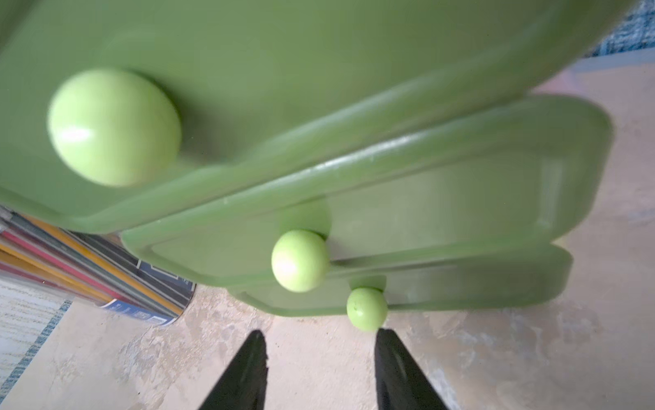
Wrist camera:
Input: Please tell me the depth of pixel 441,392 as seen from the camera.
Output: About 17.2 cm from the camera.
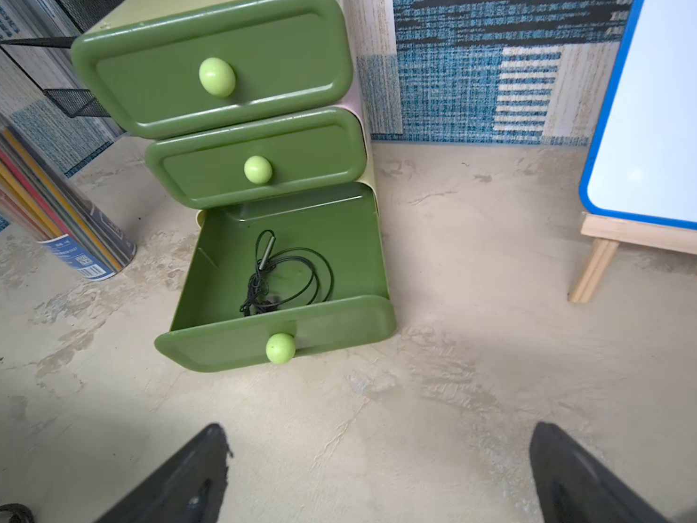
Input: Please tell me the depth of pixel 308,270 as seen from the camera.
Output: About 37.5 cm from the camera.
